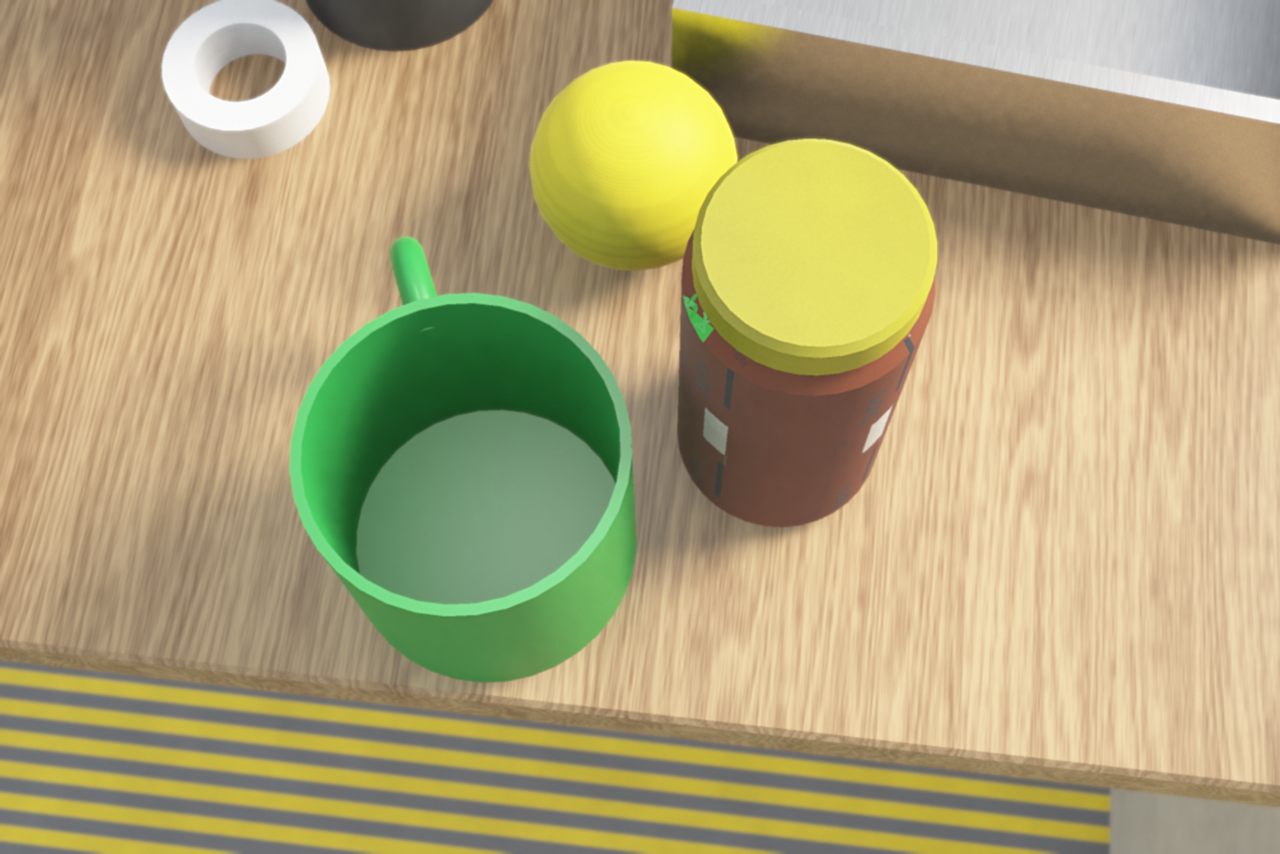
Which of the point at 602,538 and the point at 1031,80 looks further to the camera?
the point at 1031,80

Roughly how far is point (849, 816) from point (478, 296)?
99.6 centimetres

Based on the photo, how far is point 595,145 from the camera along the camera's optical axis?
1.571 ft

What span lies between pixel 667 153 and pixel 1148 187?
165 millimetres

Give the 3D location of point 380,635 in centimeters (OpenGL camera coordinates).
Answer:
(-8.1, -6.5, -49.1)

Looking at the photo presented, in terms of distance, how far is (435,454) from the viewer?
0.508m

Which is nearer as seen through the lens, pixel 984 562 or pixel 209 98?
pixel 984 562

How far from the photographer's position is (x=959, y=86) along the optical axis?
49.3cm

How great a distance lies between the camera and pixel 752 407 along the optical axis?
407 mm

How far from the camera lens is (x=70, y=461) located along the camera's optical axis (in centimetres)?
51.3

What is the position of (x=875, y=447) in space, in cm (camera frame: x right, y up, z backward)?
(6.9, -0.6, -46.1)

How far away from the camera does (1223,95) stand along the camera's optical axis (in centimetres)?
47.6

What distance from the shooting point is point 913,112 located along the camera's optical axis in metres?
0.512

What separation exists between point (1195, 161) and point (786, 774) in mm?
931

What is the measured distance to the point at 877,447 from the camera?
1.534 ft

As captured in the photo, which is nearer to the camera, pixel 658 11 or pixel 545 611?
pixel 545 611

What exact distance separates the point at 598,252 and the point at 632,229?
0.017 meters
